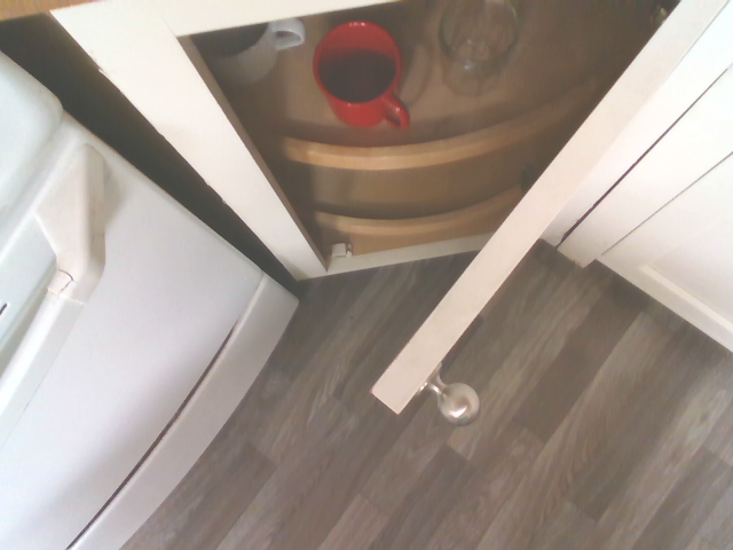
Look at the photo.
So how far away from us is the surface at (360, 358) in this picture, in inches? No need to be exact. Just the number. 47
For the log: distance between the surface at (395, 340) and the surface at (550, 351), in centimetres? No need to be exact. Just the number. 26
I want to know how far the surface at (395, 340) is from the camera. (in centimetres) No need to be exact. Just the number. 121
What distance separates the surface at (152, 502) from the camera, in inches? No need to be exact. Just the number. 38
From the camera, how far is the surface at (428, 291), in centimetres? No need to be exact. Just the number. 122
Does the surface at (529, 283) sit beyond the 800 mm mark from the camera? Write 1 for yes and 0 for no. 1
